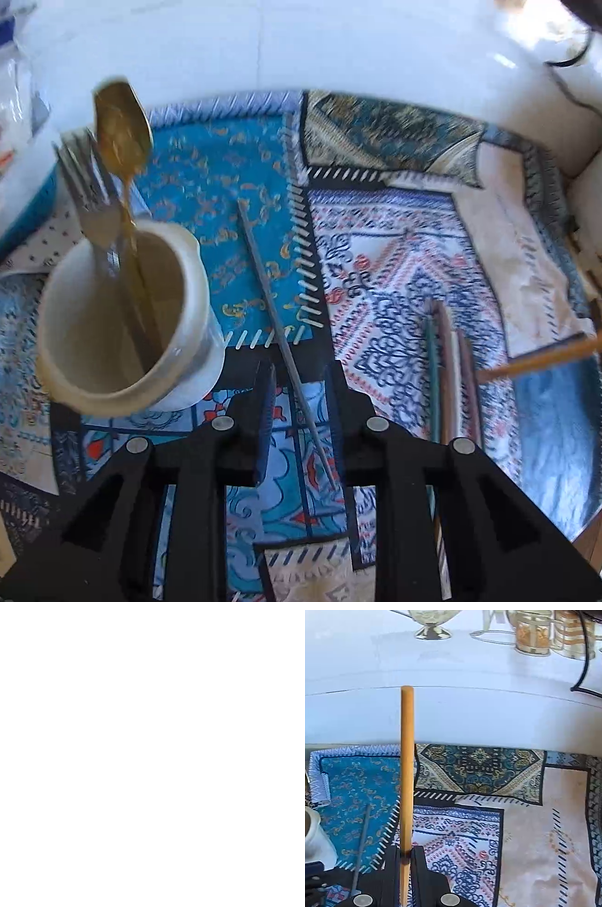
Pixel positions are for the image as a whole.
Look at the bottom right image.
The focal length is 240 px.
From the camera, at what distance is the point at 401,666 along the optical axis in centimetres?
35.8

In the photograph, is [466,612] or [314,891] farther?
[466,612]

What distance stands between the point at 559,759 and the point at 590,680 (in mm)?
155

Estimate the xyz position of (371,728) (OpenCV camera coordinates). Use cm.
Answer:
(-15.7, -6.2, 44.4)

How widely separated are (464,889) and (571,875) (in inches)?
6.57

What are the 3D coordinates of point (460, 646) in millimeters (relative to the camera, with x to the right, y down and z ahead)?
(17, -165, 327)

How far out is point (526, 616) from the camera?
0.282 meters

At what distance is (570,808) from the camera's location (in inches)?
15.63

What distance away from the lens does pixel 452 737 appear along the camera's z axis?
43.3 centimetres

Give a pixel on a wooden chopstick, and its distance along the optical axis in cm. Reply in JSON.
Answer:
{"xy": [406, 771], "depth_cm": 9.6}

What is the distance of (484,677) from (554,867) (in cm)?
30.2

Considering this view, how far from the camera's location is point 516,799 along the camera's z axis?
0.404 meters

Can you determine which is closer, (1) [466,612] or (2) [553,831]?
(1) [466,612]

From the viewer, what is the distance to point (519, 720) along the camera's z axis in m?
0.388

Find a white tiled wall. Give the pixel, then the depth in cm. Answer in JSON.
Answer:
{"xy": [350, 636], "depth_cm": 32.7}

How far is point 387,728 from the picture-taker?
0.441 m

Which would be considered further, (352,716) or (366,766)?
(366,766)

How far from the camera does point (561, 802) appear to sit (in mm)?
406

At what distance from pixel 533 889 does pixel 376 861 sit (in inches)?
9.32
